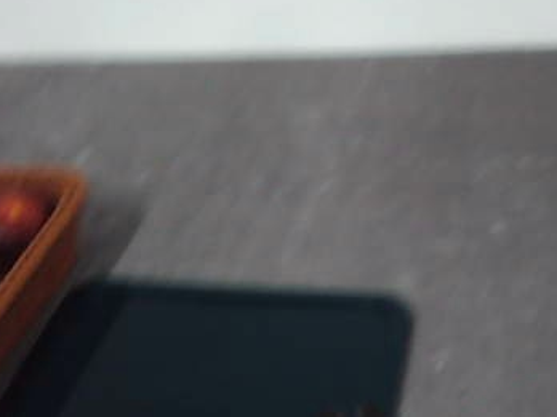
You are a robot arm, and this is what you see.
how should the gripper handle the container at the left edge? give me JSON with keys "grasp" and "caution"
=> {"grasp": "pinch the rim from above, one finger inside and one outside", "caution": "keep it level so the contents don't spill"}
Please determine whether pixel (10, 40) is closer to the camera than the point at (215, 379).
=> No.
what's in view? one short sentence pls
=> An orange-brown container with something round and dark red in it, and a dark flat item with rounded corners, on a grey surface with a white area behind.
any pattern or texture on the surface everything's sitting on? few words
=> mottled grey with faint lighter streaks
